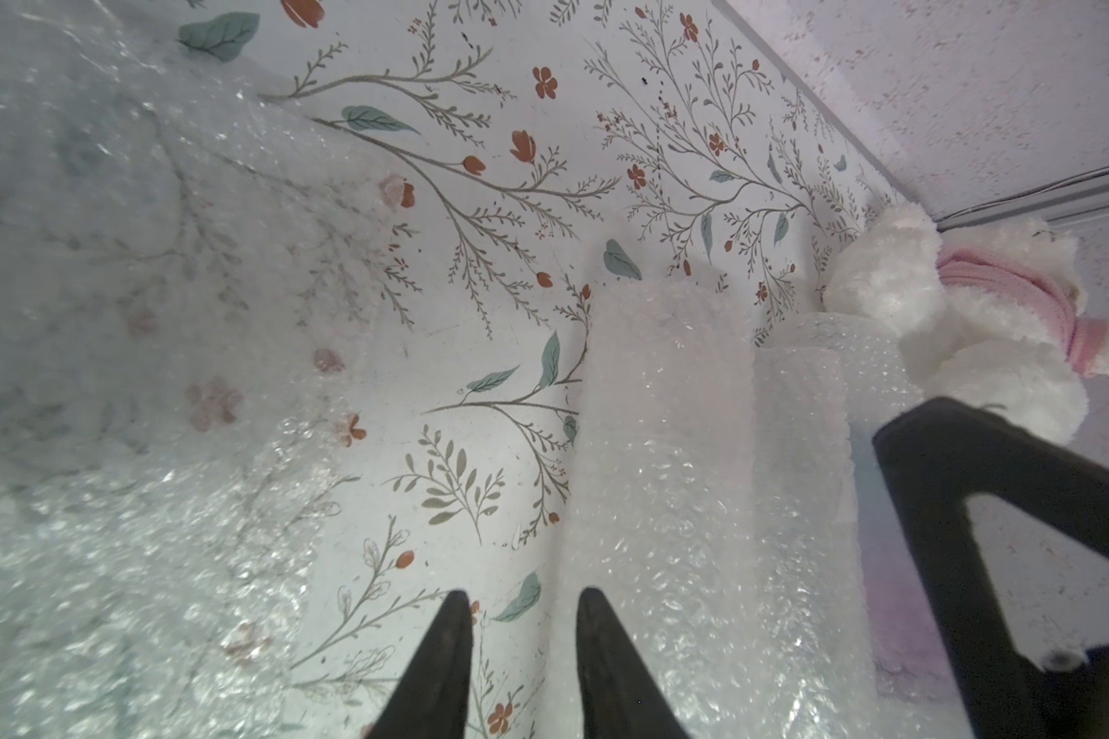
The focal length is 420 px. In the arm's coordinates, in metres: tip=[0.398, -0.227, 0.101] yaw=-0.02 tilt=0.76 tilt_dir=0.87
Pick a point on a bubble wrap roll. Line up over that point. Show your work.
Bubble wrap roll: pixel (662, 457)
Going straight down, the gripper lands at: (416, 521)
Error right in the picture: about 0.093 m
Error up in the picture: about 0.024 m
Picture right, in the arm's axes = (cos(yaw), sin(yaw)) = (cos(-0.02), sin(-0.02)) = (1.000, -0.020)
Picture up, in the arm's axes = (-sin(yaw), cos(yaw)) = (0.020, 1.000)
Move = error right * picture right + error up * picture up = 0.093 * (1.000, -0.020) + 0.024 * (0.020, 1.000) = (0.093, 0.022) m
Target = tip + move = (0.398, -0.227) + (0.093, 0.022) = (0.491, -0.205) m
Distance to move = sqrt(0.093^2 + 0.022^2) = 0.096 m
Lined up already (within 0.02 m)? 0.096 >= 0.02, so no
